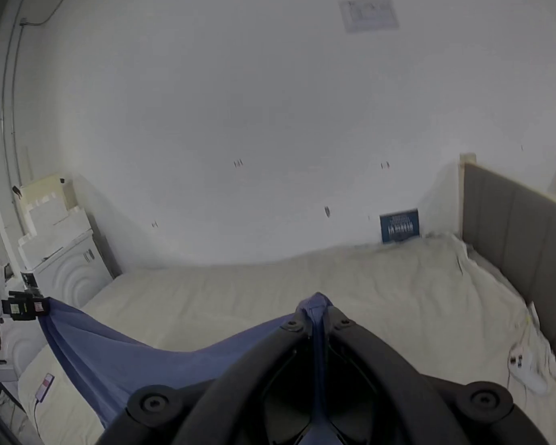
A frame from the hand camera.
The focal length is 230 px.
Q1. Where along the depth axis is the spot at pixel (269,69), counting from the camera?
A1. Approximately 78.2 cm

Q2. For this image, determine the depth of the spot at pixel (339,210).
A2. Approximately 94.7 cm

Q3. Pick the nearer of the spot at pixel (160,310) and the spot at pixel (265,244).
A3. The spot at pixel (160,310)

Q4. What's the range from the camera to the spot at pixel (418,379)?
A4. Approximately 4.6 cm

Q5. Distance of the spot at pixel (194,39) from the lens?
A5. Approximately 78.1 cm

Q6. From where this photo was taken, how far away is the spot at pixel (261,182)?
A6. Approximately 97.8 cm

